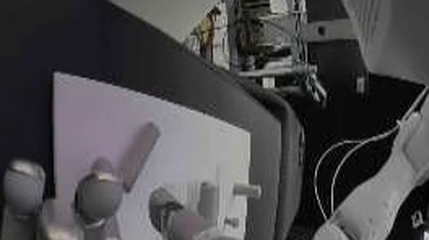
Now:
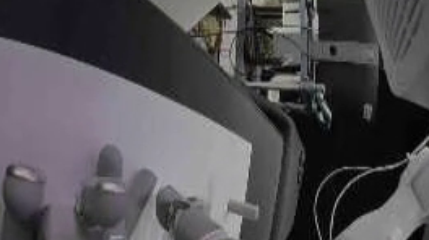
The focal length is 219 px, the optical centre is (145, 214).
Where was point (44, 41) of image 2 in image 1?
[88, 73]
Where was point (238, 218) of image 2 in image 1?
[243, 199]
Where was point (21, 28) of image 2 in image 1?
[71, 64]
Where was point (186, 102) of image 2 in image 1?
[191, 106]
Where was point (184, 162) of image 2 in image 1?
[194, 155]
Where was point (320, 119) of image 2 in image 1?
[316, 98]
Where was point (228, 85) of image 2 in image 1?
[224, 84]
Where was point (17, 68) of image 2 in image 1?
[72, 95]
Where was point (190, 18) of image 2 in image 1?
[186, 30]
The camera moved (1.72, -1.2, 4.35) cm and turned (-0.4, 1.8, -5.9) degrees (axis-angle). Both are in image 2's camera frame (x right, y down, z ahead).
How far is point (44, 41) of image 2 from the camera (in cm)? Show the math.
Match in image 1: (88, 73)
Lens distortion: too large to triangulate
Estimated depth ≈ 9.6 cm
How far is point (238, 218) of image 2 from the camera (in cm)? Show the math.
Match in image 1: (243, 199)
Lens distortion: too large to triangulate
Estimated depth ≈ 35.5 cm
